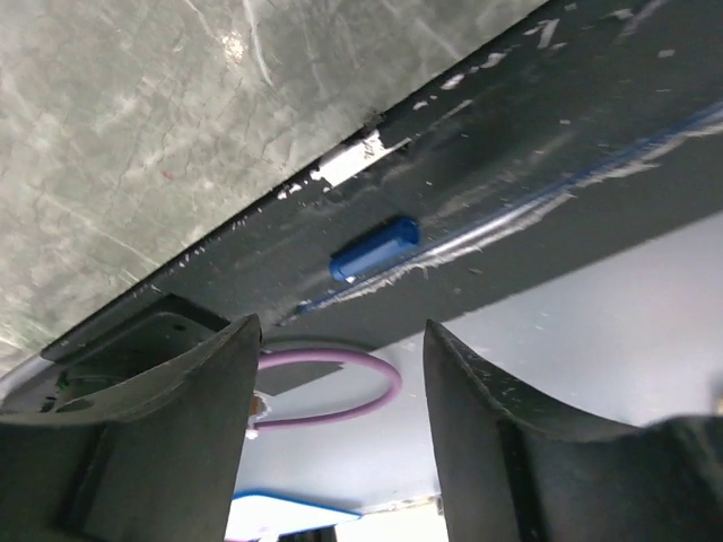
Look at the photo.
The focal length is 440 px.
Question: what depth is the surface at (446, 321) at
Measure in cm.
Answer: Approx. 23.8 centimetres

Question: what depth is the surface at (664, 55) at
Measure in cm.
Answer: Approx. 12.9 centimetres

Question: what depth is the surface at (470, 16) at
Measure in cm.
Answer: Approx. 12.1 centimetres

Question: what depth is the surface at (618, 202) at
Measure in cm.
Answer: Approx. 17.2 centimetres

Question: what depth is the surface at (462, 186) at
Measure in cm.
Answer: Approx. 16.7 centimetres

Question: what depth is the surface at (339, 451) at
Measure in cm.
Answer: Approx. 41.6 centimetres

